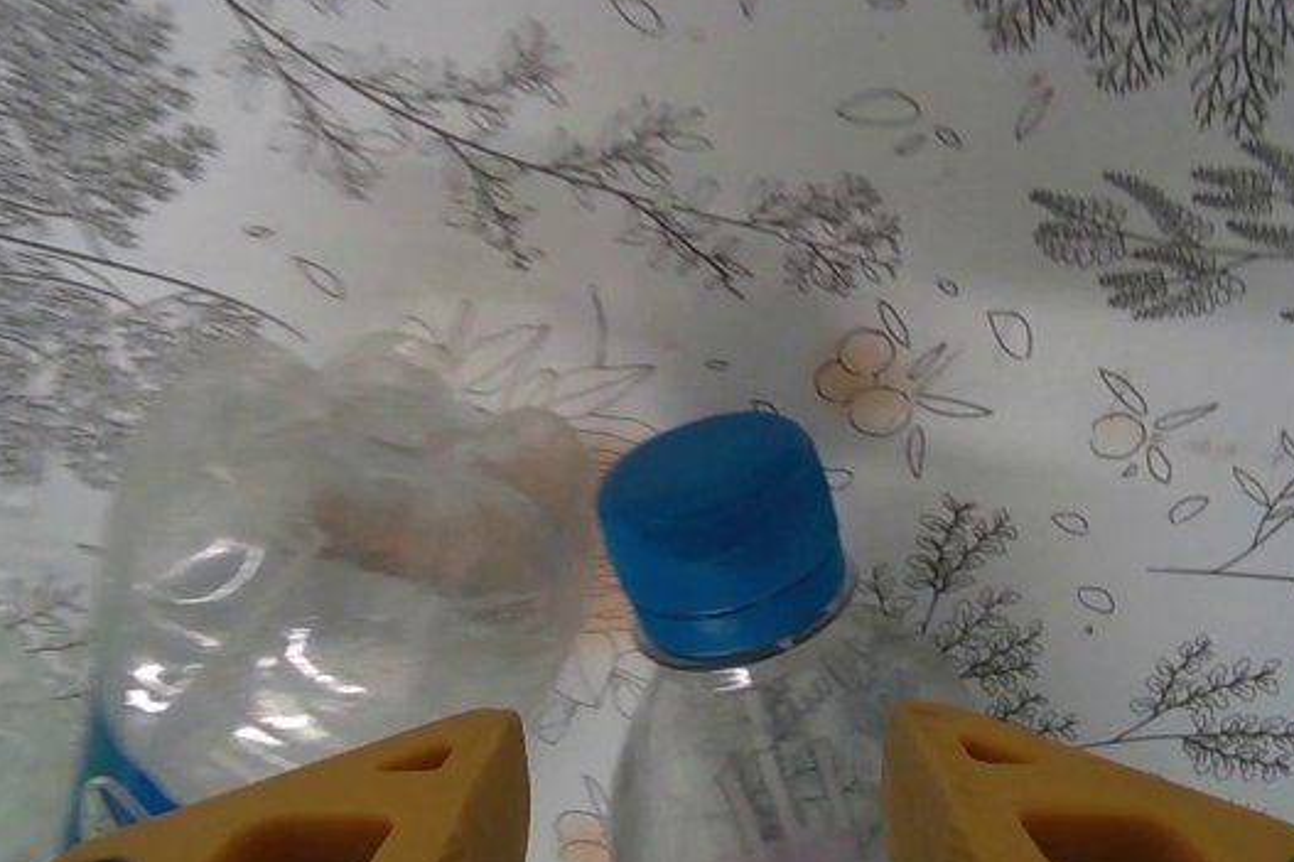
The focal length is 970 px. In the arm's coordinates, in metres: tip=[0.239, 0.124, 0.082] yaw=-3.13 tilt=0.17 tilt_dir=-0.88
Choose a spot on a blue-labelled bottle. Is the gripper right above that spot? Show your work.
Blue-labelled bottle: at (742, 804)
Where the gripper would land: (727, 614)
Error right in the picture ≈ 0.002 m
Error up in the picture ≈ -0.024 m
Picture right, in the arm's axes = (cos(yaw), sin(yaw)) = (cos(-3.13), sin(-3.13)) = (-1.000, -0.012)
Picture up, in the arm's axes = (-sin(yaw), cos(yaw)) = (0.012, -1.000)
Move = error right × picture right + error up × picture up = 0.002 × (-1.000, -0.012) + (-0.024) × (0.012, -1.000) = (-0.002, 0.024) m
New position = tip + move = (0.239, 0.124) + (-0.002, 0.024) = (0.237, 0.148) m
Length of the move = √((-0.002)² + 0.024²) = 0.024 m
Lined up (within 0.02 m)? 0.024 ≥ 0.02, so no
